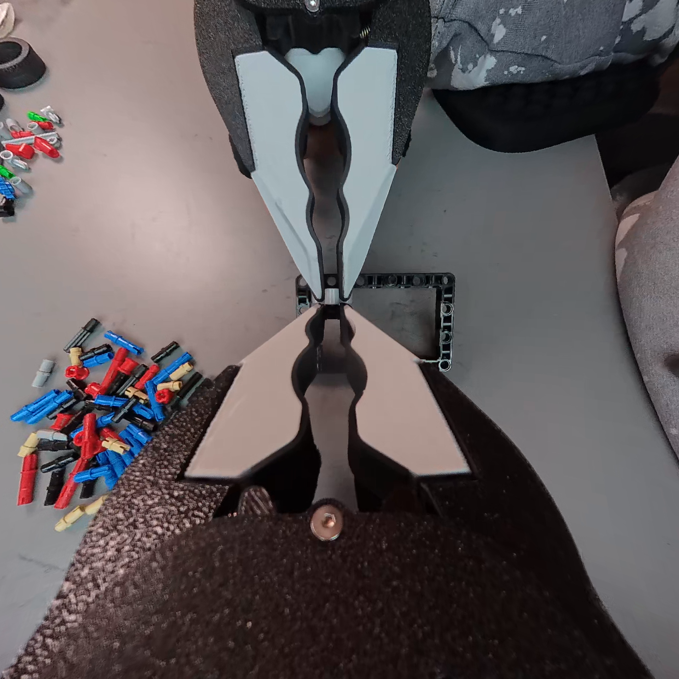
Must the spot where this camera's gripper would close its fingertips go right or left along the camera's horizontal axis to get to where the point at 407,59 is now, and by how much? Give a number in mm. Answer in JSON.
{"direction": "right", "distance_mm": 28}

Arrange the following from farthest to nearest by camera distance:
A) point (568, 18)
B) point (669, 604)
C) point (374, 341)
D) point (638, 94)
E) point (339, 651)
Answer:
point (638, 94)
point (568, 18)
point (669, 604)
point (374, 341)
point (339, 651)

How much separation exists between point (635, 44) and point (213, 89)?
0.295 metres

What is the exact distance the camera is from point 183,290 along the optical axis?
0.612 ft

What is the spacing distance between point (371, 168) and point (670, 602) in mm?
249

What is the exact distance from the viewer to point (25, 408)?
0.156 meters

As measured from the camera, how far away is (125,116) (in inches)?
9.23

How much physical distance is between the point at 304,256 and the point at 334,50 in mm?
90

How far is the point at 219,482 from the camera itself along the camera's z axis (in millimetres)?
62

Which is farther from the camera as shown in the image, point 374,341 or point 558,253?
point 558,253

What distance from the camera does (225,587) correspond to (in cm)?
4.4

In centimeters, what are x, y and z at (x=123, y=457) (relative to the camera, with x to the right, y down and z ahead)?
(-11.4, 6.2, 15.0)

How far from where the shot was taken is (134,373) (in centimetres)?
16.6

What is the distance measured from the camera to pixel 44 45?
0.853 ft

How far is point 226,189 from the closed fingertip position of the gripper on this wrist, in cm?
14.2

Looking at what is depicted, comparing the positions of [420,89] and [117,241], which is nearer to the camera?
[420,89]

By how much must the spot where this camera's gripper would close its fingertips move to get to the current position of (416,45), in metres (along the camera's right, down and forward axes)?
(0.031, -0.103, -0.039)

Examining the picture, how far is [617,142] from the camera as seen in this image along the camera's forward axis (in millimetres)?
271

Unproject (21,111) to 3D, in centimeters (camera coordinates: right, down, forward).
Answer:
(-26.2, -18.8, 23.4)

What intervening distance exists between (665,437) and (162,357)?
0.959 feet

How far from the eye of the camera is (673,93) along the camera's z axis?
29.5cm

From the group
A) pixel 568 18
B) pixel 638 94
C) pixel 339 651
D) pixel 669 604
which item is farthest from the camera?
pixel 638 94

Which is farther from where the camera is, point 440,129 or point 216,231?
point 440,129

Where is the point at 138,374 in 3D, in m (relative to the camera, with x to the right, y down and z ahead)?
(-0.116, 0.020, 0.164)

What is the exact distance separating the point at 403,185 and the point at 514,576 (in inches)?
9.10

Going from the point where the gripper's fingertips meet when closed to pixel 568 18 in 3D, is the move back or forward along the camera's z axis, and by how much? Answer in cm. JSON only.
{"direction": "forward", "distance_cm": 3.1}

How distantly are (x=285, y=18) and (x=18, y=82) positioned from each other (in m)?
0.293
